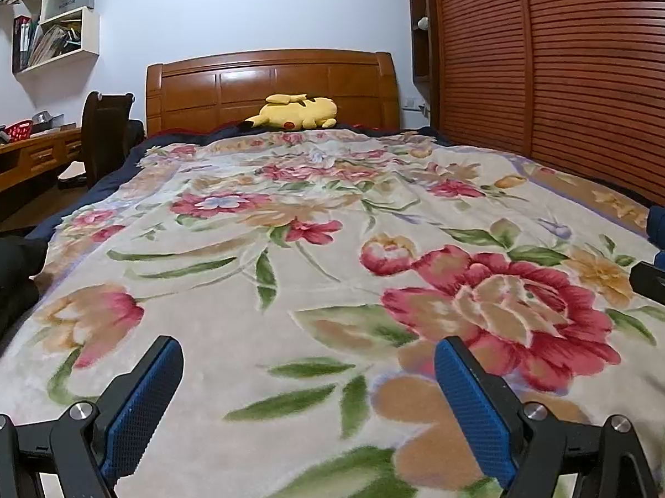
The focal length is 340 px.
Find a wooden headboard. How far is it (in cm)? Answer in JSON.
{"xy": [272, 84], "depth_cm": 167.5}
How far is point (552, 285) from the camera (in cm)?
32.2
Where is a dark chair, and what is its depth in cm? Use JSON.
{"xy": [106, 133], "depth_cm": 113.4}
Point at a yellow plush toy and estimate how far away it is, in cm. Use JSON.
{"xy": [294, 111], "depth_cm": 155.8}
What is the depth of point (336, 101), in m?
1.740
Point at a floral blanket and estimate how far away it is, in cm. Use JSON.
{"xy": [317, 238], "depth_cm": 49.1}
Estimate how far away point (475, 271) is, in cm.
37.3
